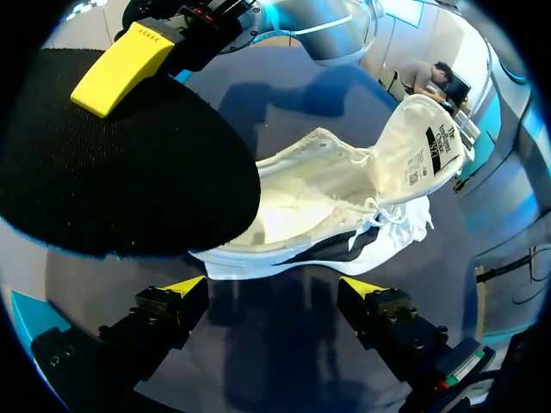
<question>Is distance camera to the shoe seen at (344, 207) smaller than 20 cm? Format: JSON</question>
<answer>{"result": true}</answer>
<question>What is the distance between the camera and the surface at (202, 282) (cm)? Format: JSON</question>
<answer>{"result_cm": 9.6}</answer>
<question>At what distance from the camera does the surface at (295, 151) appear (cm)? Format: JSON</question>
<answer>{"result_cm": 12.8}</answer>
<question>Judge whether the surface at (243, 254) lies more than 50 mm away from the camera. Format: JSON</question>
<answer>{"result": true}</answer>
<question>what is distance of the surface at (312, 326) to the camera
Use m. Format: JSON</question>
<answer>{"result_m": 0.161}</answer>
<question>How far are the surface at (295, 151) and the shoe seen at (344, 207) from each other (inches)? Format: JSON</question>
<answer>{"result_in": 2.2}</answer>
